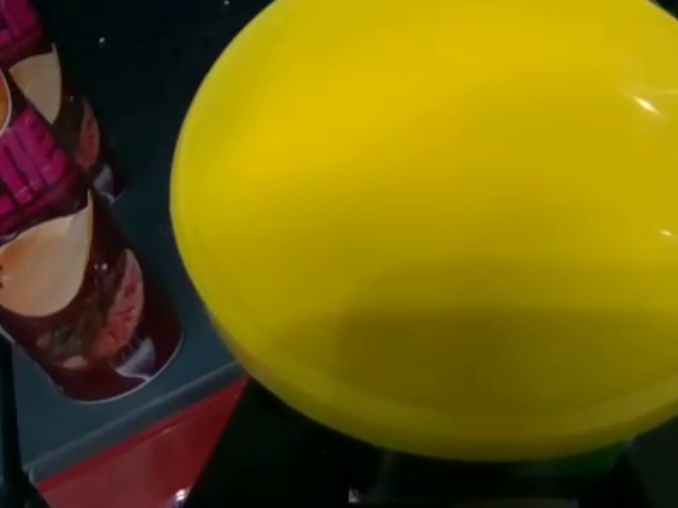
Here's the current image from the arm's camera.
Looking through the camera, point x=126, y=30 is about 455 mm away.
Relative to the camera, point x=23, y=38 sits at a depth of 323 mm.
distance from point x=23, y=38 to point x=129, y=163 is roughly 118 mm
